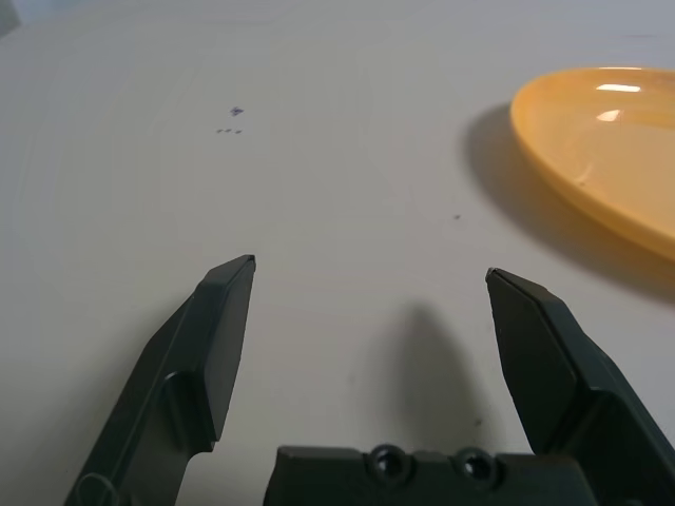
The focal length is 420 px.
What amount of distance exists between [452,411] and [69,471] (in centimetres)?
12.0

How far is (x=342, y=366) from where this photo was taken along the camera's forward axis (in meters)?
0.149

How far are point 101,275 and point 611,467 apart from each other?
18.5cm

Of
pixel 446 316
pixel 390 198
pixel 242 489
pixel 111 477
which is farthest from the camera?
pixel 390 198

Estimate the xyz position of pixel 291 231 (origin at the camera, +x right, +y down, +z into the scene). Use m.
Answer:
(-0.021, -0.011, 0.194)

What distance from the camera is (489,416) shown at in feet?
0.441

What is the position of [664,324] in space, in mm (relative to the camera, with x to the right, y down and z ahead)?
(124, 26, 156)

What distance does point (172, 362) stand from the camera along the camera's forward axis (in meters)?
0.080

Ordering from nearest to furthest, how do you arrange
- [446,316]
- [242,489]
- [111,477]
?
1. [111,477]
2. [242,489]
3. [446,316]

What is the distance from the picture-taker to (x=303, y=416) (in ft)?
0.447

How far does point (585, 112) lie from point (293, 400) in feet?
0.787

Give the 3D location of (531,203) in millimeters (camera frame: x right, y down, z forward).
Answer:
(96, -25, 205)

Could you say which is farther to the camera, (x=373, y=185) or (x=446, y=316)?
(x=373, y=185)

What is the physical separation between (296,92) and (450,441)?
0.240 meters

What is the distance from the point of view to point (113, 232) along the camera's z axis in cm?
19.3

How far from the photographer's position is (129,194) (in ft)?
0.695

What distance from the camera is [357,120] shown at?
260 mm

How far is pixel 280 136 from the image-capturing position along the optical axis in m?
0.248

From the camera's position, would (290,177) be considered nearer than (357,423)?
No

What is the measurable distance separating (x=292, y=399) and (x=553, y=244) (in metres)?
0.133

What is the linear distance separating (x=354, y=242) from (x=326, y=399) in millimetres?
73

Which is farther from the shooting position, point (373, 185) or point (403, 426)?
point (373, 185)

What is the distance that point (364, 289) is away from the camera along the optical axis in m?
0.172
